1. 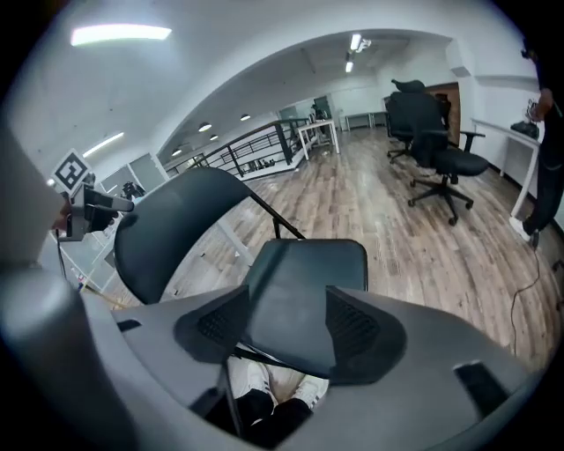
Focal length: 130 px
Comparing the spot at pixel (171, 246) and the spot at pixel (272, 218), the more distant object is the spot at pixel (272, 218).
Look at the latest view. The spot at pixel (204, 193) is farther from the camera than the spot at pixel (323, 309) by 5.9 centimeters.
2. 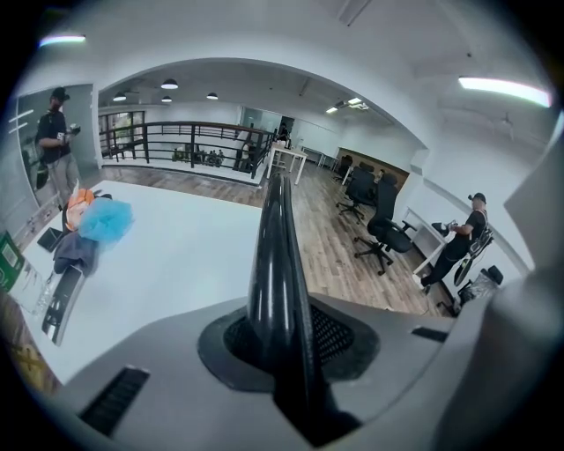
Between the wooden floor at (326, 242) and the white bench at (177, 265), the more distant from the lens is the wooden floor.
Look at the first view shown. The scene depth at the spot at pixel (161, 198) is 27.0 centimeters.
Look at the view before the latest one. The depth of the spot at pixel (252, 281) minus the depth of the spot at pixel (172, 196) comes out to 13.6 centimeters.
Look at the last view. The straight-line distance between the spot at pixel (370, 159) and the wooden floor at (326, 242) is 441.2 centimeters.
